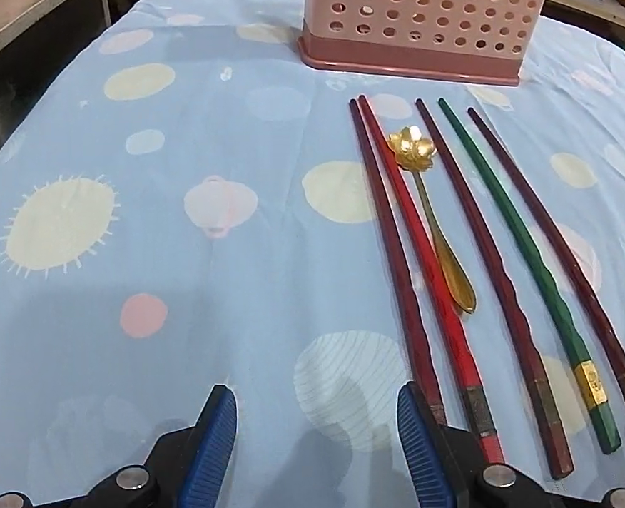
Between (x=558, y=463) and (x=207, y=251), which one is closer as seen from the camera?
(x=558, y=463)

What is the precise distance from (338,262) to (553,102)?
0.259 meters

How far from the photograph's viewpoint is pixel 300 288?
17.5 centimetres

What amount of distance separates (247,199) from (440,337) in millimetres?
107

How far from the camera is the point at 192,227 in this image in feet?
0.631

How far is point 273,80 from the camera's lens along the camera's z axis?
0.281 meters

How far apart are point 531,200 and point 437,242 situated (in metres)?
0.072

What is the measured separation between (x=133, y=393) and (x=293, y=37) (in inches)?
11.86

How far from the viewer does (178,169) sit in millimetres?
218

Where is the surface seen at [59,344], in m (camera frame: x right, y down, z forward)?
(-0.100, 0.034, 0.149)

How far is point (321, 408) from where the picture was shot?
0.143 m

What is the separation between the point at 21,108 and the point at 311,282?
57.2cm

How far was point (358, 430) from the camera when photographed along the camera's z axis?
138 millimetres

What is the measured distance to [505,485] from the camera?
68mm

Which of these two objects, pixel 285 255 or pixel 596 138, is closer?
pixel 285 255

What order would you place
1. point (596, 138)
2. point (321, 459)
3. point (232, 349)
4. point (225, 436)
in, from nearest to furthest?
1. point (225, 436)
2. point (321, 459)
3. point (232, 349)
4. point (596, 138)

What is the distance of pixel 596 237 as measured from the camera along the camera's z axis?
0.682 ft

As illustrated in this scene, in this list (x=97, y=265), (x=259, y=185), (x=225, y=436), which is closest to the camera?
(x=225, y=436)

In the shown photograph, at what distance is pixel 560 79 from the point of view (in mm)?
345

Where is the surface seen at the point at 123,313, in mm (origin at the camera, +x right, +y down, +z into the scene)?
(-75, 23, 161)

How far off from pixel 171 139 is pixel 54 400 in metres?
0.155

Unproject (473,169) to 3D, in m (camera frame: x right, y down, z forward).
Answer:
(0.091, -0.049, 0.236)

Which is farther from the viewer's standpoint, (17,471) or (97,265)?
(97,265)
